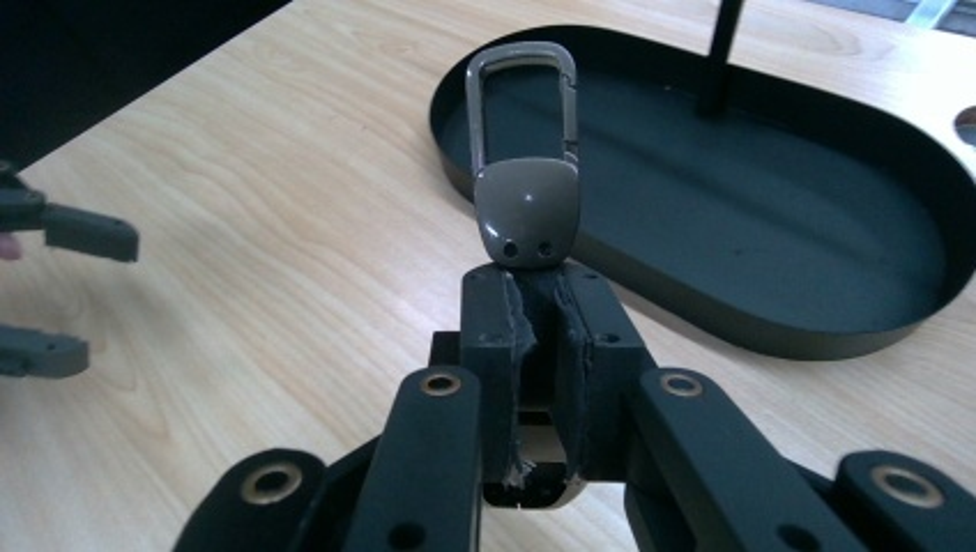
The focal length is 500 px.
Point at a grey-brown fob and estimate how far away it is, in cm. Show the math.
Pixel: (528, 217)
Edges: (520, 42), (526, 267)
Size in the image = √((526 − 520)² + (267 − 42)²) = 225 px
Real size ≈ 3.6 cm
Distance = focal length × real size ÷ size in the image = 500 × 3.6 ÷ 225 = 8.0 cm
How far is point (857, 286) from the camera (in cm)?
24.1
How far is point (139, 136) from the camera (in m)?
0.395
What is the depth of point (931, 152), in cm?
24.6
